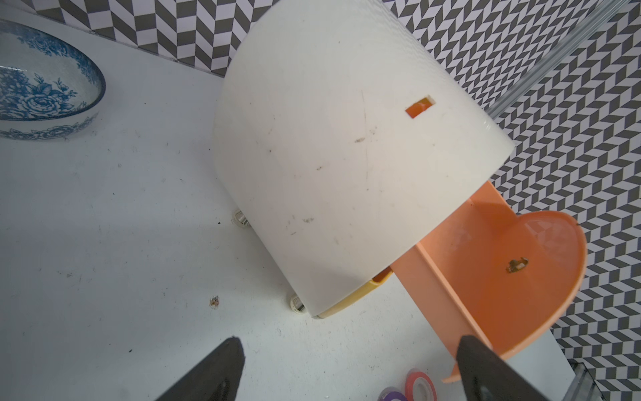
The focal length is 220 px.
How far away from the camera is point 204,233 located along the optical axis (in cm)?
26.7

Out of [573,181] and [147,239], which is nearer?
[147,239]

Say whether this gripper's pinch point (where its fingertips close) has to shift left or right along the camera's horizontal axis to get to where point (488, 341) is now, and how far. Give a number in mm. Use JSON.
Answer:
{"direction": "right", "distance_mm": 82}

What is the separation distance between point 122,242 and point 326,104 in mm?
243

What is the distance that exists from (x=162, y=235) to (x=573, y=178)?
0.925 metres

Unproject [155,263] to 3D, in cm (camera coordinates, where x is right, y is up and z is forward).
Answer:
(-18.7, -4.7, 22.9)

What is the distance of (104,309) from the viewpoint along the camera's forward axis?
0.195m

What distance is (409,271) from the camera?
138mm

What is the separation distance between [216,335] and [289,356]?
3.20 inches

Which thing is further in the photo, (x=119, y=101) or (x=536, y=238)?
(x=119, y=101)

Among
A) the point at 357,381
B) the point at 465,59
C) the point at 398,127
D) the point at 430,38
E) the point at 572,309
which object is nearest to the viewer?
the point at 398,127

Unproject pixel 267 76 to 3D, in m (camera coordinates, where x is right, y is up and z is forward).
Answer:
(-0.045, 0.085, 0.146)

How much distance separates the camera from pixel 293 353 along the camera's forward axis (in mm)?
256

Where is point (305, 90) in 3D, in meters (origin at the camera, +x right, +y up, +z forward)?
(-0.020, 0.073, 0.140)

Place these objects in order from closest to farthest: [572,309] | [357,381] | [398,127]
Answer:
[398,127]
[357,381]
[572,309]

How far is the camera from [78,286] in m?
0.194

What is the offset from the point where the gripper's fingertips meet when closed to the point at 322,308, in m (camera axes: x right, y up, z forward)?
(-0.011, -0.016, 0.074)

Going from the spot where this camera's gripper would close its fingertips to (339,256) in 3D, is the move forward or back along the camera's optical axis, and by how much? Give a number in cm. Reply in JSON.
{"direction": "forward", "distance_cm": 4.7}

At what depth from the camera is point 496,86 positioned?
682 mm

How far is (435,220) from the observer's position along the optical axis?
0.120 metres

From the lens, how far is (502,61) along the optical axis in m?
0.609

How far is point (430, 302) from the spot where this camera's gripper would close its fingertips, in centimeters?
7.0

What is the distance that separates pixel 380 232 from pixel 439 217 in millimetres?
33

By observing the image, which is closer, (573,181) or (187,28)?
(187,28)

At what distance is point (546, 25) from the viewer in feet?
1.790

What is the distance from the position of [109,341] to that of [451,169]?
29.2 cm

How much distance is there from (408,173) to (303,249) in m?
0.086
